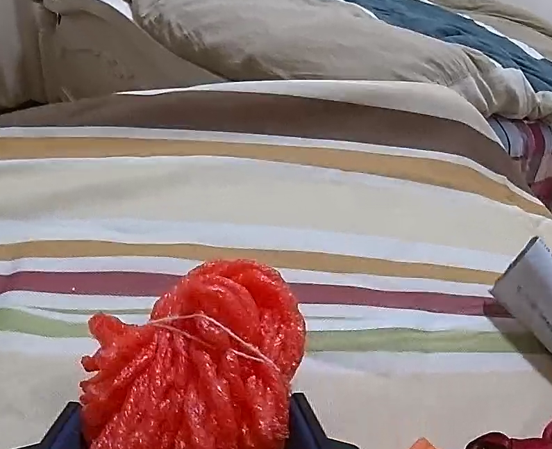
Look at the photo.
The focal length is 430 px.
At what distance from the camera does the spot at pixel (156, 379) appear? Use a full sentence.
The distance between the lens and the spot at pixel (156, 379) is 9.4 cm.
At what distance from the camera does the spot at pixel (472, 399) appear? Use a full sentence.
The distance between the lens and the spot at pixel (472, 399) is 15.0 cm.
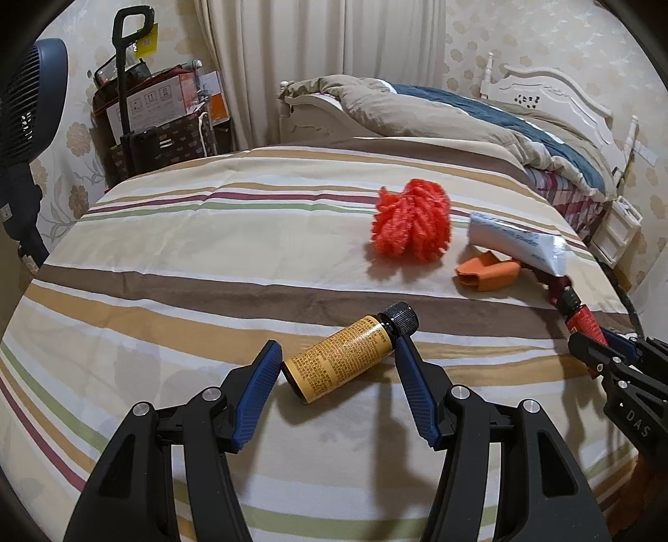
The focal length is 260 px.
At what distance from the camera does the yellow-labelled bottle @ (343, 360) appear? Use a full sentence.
The distance between the lens and the yellow-labelled bottle @ (343, 360) is 10.9 cm.
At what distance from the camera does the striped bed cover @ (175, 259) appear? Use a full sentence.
The distance between the lens and the striped bed cover @ (175, 259) is 18.8 cm.
